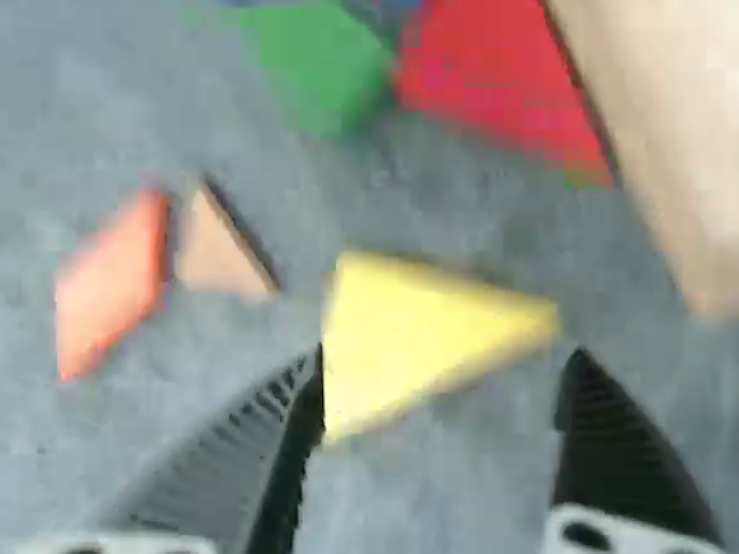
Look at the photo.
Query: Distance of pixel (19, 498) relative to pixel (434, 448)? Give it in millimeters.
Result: Between pixel (434, 448) and pixel (19, 498), the distance is 159 millimeters.
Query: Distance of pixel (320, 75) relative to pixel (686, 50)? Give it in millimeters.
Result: Between pixel (686, 50) and pixel (320, 75), the distance is 102 millimeters.
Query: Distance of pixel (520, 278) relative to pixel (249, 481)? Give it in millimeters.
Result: Between pixel (249, 481) and pixel (520, 278), the distance is 117 millimeters.
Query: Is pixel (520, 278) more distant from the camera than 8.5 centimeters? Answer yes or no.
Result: yes
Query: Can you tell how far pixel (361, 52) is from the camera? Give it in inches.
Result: The camera sees pixel (361, 52) at a depth of 6.6 inches.
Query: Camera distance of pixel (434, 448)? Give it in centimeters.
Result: Relative to the camera, pixel (434, 448) sits at a depth of 19.1 centimeters.
